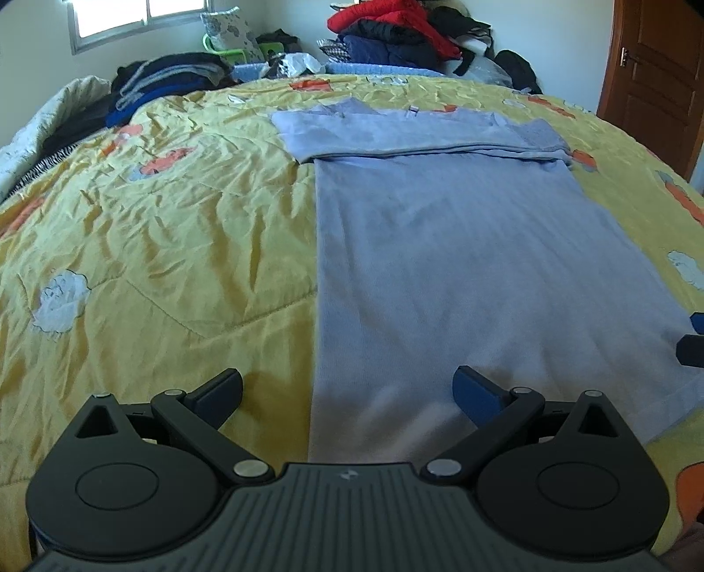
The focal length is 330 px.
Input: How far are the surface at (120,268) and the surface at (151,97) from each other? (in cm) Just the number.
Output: 61.4
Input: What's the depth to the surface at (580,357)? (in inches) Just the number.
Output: 5.8
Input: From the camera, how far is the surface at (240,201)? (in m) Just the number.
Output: 0.257
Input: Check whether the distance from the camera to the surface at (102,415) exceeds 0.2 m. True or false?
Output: False
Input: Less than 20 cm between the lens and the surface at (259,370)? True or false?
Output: True
